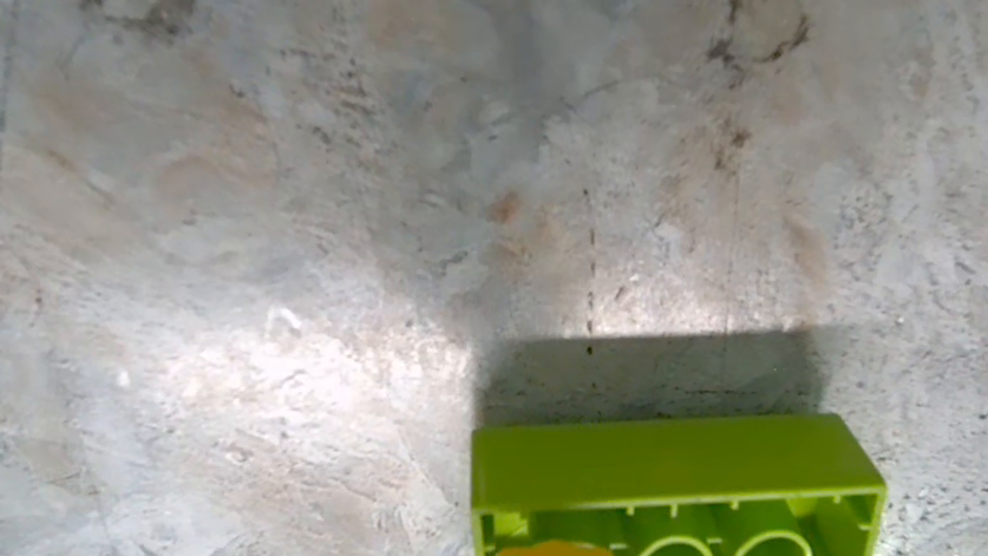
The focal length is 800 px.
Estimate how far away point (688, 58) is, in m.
0.119
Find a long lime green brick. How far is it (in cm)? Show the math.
Position in the image: (738, 510)
Endpoints: (476, 545), (877, 529)
Span in the image = sqrt((877 - 476)**2 + (545 - 529)**2) = 401 px
True span ~ 6.5 cm
Depth = focal length * true span / span in the image = 800 * 6.5 / 401 = 13.0 cm
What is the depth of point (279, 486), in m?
0.141
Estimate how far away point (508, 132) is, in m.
0.121
